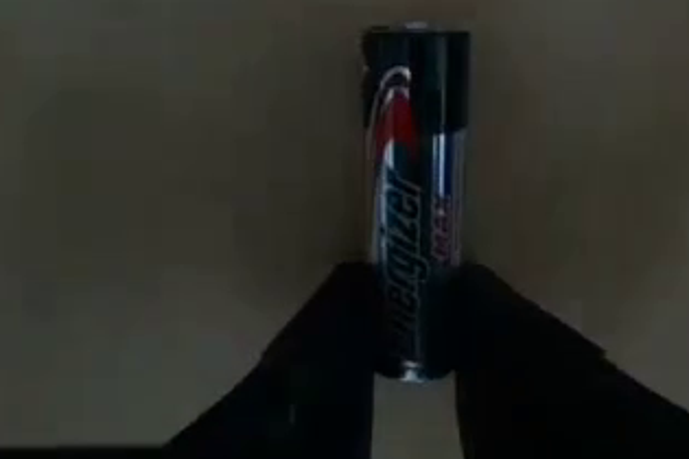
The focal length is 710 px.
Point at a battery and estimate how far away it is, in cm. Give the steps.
Location: (412, 51)
Opposite edges: (415, 22), (415, 379)
Size in the image = 379 - 22 = 357 px
Real size ≈ 4.8 cm
Depth = focal length * real size / size in the image = 710 * 4.8 / 357 = 9.5 cm
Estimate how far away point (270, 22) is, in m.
0.096
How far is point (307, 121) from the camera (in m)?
0.100
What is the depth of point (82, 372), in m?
0.111
